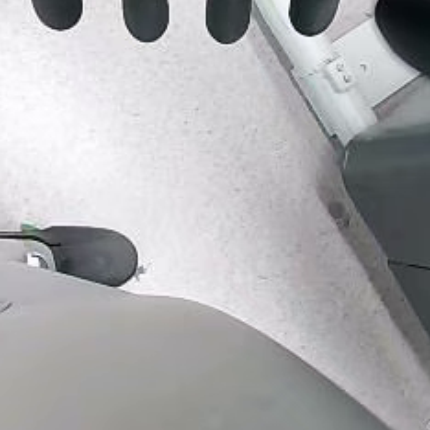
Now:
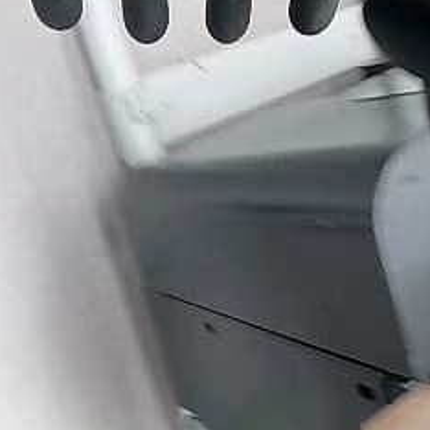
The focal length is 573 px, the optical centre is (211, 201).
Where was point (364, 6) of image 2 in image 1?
on the gripper
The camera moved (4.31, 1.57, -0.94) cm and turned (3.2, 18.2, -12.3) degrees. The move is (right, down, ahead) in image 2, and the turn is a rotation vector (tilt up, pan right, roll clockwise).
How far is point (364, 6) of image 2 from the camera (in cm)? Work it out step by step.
In image 1: it moves with the camera, so can't triangulate
Estimated depth ≈ 7.2 cm
